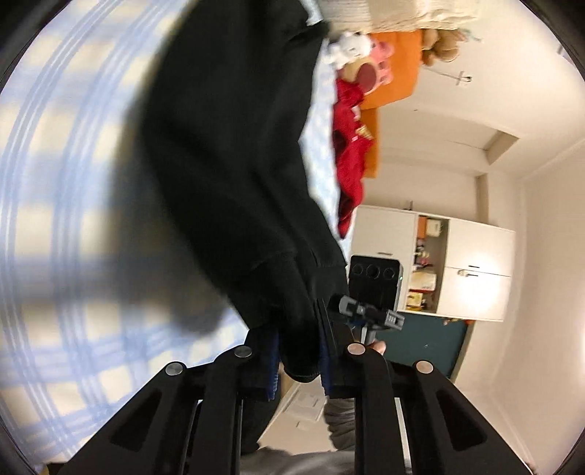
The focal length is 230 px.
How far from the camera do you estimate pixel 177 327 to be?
20.2 cm

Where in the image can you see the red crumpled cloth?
(351,154)

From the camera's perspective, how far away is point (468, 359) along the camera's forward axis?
1.717 metres

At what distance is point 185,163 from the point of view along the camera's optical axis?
13.3 centimetres

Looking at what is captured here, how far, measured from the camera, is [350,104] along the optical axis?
838 millimetres

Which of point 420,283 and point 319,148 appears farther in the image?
point 420,283

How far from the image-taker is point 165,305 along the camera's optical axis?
0.188 m

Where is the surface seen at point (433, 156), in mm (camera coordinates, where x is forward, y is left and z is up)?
(1942, -1521, 1022)

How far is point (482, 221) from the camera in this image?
6.028 feet

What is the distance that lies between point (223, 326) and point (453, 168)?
2693 millimetres

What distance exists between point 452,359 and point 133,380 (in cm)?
288.2

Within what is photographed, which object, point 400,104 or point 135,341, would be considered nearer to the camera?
point 135,341

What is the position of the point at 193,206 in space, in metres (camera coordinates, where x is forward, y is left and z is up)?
(0.138, 0.064, 0.030)

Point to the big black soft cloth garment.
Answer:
(227, 154)

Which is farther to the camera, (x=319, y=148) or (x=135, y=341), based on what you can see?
(x=319, y=148)

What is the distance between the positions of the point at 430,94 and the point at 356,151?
0.984 m

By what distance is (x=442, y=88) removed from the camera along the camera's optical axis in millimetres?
1014

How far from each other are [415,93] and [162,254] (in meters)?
1.860

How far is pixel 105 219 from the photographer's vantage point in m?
0.123
